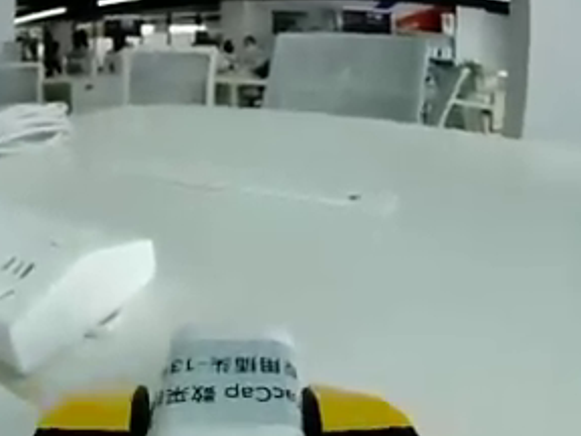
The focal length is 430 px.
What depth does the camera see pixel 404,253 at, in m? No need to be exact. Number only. 0.26
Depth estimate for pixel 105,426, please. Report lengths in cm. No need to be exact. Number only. 8
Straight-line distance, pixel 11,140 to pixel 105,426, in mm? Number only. 532
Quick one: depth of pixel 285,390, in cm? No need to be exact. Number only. 10
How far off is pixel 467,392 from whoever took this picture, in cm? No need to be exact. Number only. 15
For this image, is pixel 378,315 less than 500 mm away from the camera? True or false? True.
